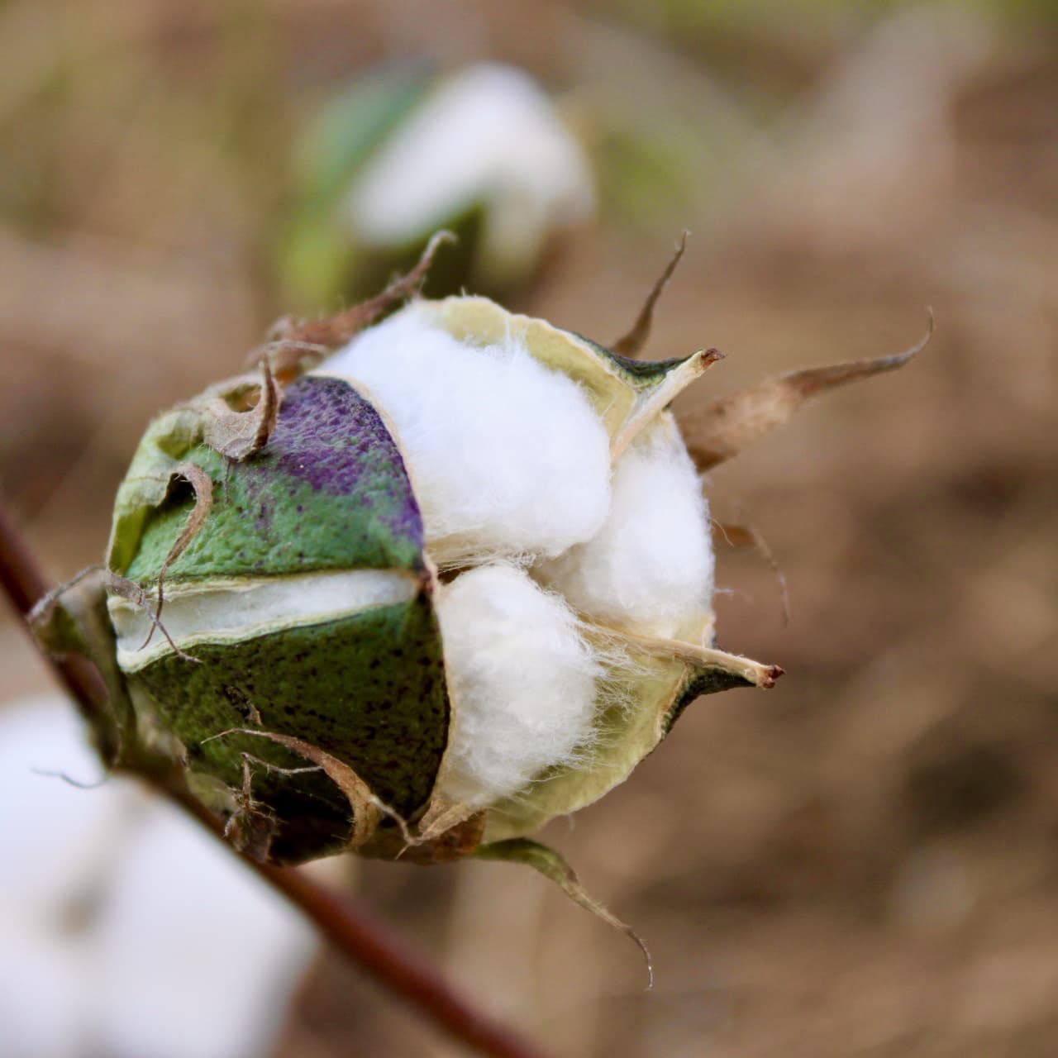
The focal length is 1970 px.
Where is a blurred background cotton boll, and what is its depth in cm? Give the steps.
Position in the image: (434, 183)
Endpoints: (292, 221), (580, 145)
Apparent span = √((580 − 292)² + (221 − 145)²) = 298 px
Real span ≈ 3.8 cm
Distance from the camera = focal length × real span / apparent span = 1970 × 3.8 / 298 = 25.1 cm
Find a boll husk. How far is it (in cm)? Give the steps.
Position in the image: (422, 577)
Endpoints: (117, 698), (911, 355)
Apparent span = √((911 − 117)² + (698 − 355)²) = 865 px
Real span ≈ 5.7 cm
Distance from the camera = focal length × real span / apparent span = 1970 × 5.7 / 865 = 13.0 cm
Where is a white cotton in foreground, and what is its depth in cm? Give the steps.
Position in the image: (486, 440)
Endpoints: (367, 331), (592, 536)
Apparent span = √((592 − 367)² + (536 − 331)²) = 304 px
Real span ≈ 2.0 cm
Distance from the camera = focal length × real span / apparent span = 1970 × 2.0 / 304 = 13.0 cm
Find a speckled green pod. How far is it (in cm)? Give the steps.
Position in the image: (352, 615)
Endpoints: (120, 641), (707, 615)
Apparent span = √((707 − 120)² + (641 − 615)²) = 588 px
Real span ≈ 3.8 cm
Distance from the camera = focal length × real span / apparent span = 1970 × 3.8 / 588 = 12.7 cm
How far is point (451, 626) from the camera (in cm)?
12.3
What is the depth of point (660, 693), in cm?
12.9
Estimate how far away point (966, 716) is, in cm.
30.9
